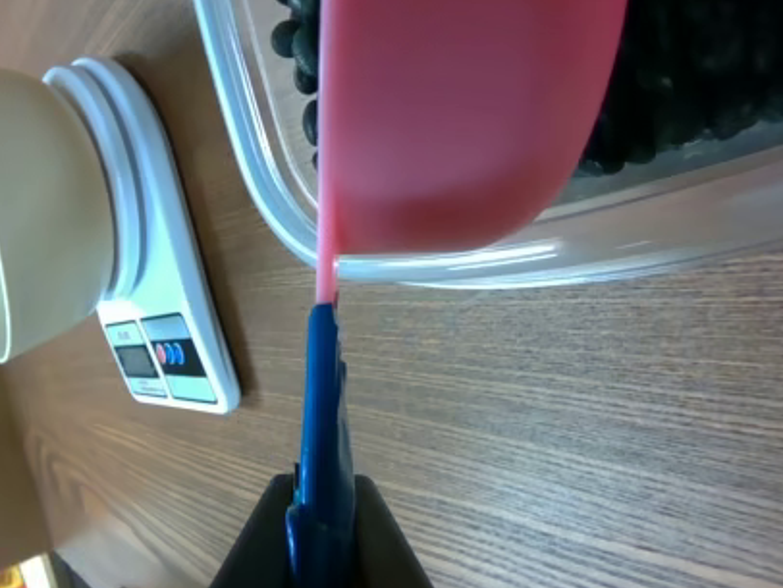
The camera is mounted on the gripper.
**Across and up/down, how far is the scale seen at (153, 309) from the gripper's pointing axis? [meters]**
It's 0.102 m left and 0.098 m down.

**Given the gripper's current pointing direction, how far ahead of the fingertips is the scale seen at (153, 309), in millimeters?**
Around 252 mm forward.

